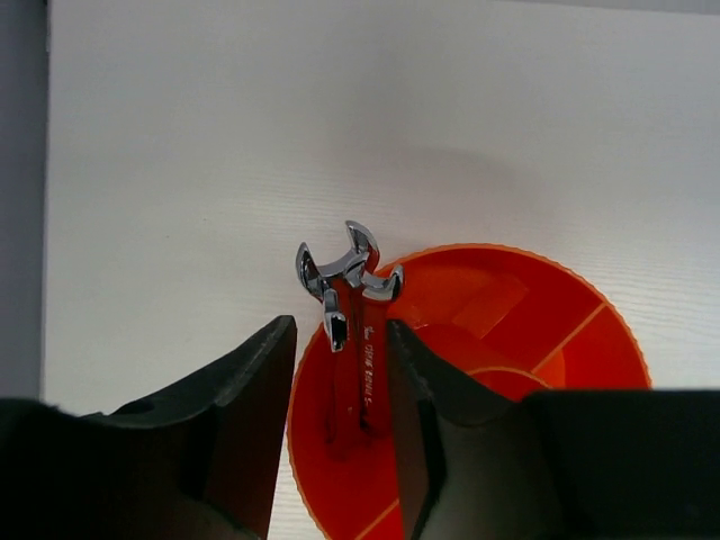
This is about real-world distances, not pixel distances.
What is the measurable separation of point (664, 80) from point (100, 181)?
34.6 centimetres

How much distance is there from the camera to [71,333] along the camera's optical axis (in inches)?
10.37

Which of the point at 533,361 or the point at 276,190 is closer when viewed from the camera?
the point at 533,361

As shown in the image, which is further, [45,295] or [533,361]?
[45,295]

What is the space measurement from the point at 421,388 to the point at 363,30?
24.2 cm

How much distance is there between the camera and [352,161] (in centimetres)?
26.2

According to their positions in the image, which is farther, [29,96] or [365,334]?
[29,96]

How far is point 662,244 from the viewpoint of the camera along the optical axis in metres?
0.269

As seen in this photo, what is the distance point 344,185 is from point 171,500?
222 millimetres

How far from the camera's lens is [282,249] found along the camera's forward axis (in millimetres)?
264

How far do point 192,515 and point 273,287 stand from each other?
0.203 meters

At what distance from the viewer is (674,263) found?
0.270m

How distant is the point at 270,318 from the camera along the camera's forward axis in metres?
0.265

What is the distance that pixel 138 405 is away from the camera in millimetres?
74

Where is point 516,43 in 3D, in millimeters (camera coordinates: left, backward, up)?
(-97, -262, 140)

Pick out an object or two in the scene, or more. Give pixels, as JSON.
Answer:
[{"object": "orange-red tub", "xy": [540, 298]}]

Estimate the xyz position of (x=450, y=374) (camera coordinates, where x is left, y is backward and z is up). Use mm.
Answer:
(-20, -94, -21)

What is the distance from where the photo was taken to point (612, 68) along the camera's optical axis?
0.264 metres
